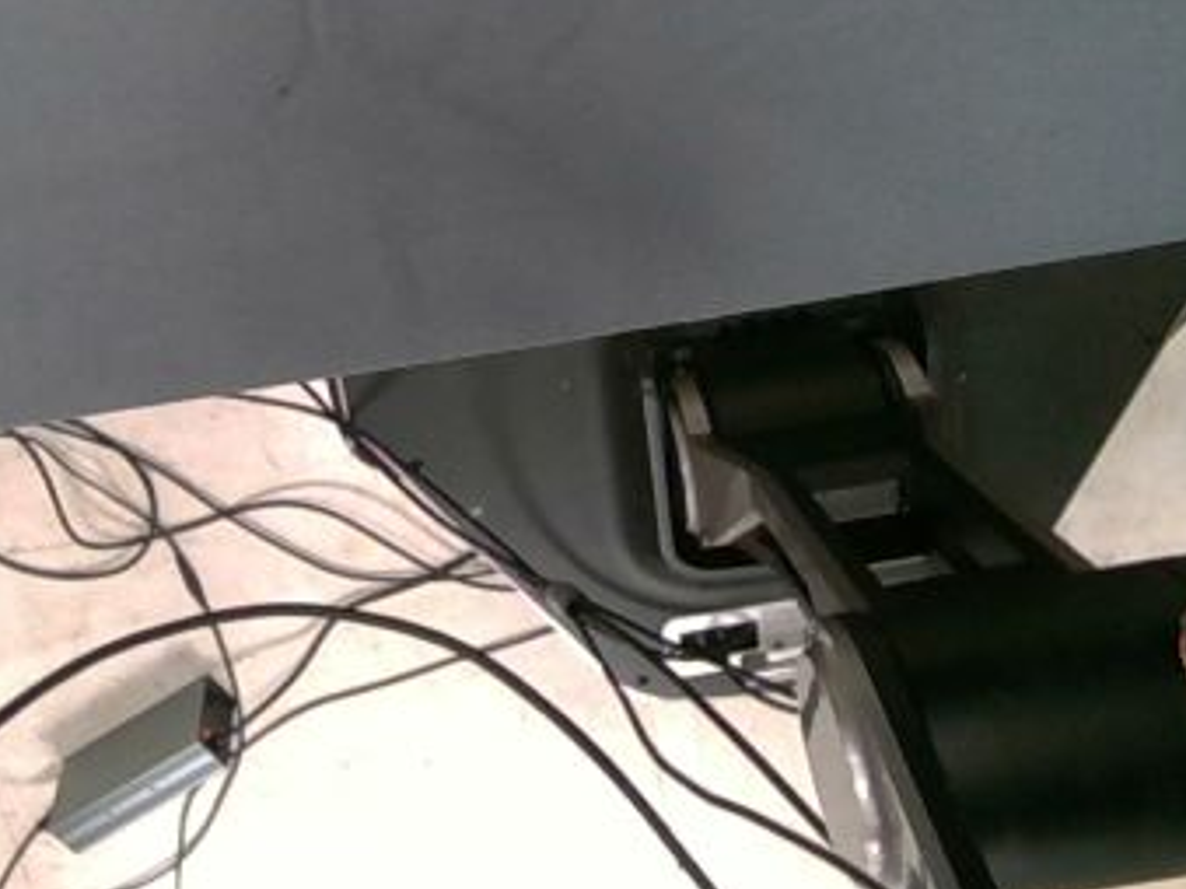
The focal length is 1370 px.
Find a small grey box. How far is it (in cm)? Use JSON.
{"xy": [173, 747], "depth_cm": 163.4}
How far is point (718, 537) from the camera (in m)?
1.064
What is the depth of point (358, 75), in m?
0.278
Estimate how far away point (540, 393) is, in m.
1.058
